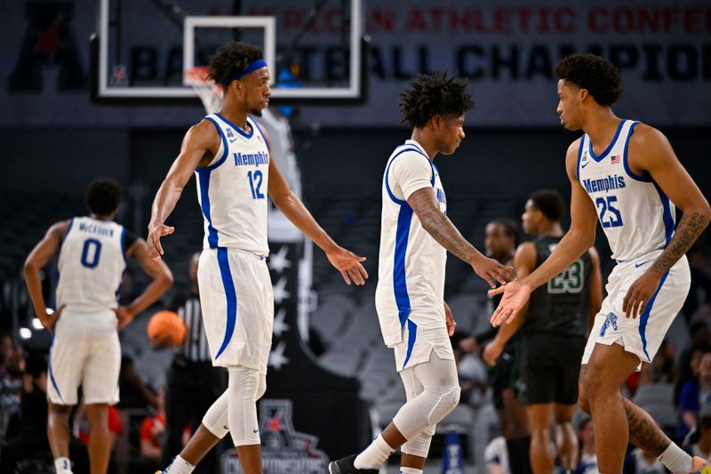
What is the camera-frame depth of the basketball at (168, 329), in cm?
1681.2
